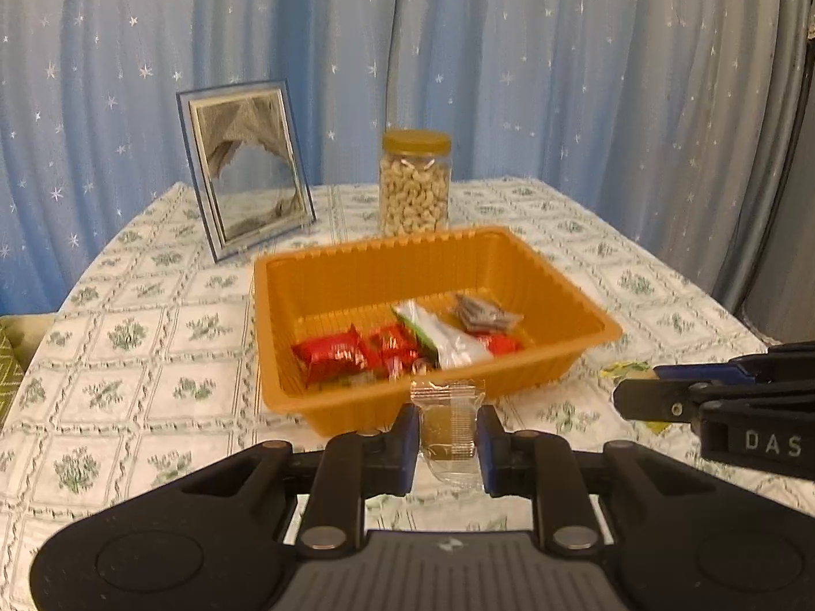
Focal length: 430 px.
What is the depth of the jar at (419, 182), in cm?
57.3
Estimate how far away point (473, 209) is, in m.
0.69
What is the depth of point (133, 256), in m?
0.49
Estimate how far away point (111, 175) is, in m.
0.64
